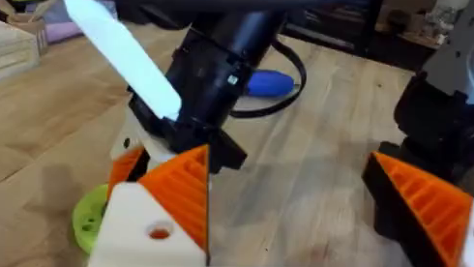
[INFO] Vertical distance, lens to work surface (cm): 28.4
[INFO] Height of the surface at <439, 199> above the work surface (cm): 21.9
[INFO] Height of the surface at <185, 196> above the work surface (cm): 20.8
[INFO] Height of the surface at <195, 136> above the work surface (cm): 14.1
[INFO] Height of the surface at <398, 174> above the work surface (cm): 21.6
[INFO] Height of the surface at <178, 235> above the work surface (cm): 21.3
